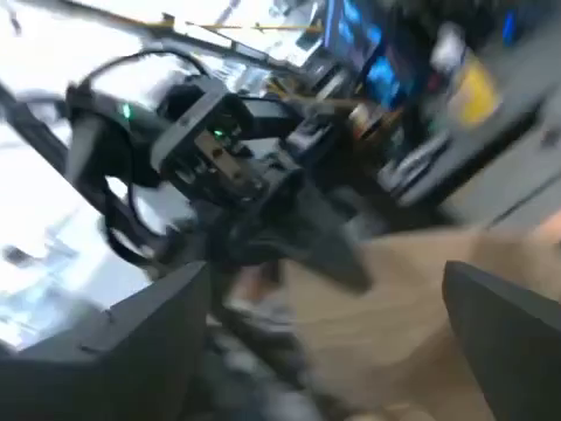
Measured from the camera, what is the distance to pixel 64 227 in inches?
190.76

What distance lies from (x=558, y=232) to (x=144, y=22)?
88.01 inches

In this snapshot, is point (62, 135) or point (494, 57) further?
point (494, 57)

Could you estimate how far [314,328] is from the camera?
0.691 feet

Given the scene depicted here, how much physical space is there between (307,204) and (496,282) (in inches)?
5.65

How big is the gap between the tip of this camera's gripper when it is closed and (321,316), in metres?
0.108

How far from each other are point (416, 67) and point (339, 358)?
873 mm

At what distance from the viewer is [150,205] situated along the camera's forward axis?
28.3 cm

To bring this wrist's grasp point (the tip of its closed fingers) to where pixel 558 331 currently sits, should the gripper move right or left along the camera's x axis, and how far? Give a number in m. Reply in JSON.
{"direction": "right", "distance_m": 0.035}

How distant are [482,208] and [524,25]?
10.674 ft

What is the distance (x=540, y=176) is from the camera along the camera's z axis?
2.553 metres

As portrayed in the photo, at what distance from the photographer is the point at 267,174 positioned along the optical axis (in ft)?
0.750

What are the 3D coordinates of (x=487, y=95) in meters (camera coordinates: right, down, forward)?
(0.533, -0.295, 0.947)

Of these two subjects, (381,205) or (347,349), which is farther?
(381,205)

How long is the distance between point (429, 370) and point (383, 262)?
0.056 metres

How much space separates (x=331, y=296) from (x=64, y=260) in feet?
17.369

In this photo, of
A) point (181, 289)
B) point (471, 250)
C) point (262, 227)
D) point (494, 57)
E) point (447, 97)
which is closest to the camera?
point (181, 289)

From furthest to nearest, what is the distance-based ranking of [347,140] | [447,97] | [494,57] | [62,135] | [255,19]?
[494,57], [255,19], [447,97], [62,135], [347,140]

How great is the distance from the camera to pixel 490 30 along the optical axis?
4743mm

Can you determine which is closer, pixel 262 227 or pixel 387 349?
pixel 387 349

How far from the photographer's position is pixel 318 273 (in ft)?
0.676

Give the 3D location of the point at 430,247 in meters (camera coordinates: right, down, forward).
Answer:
(0.072, 0.018, 0.177)

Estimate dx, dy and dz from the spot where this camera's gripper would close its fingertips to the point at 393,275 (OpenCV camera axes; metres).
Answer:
(0.042, 0.013, 0.078)

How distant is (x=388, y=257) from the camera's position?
189 mm

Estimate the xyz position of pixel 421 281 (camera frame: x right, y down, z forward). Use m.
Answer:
(0.067, 0.034, 0.177)

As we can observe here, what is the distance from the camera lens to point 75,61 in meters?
3.026

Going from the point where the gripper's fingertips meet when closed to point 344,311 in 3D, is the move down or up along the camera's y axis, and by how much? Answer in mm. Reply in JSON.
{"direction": "down", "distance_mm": 35}
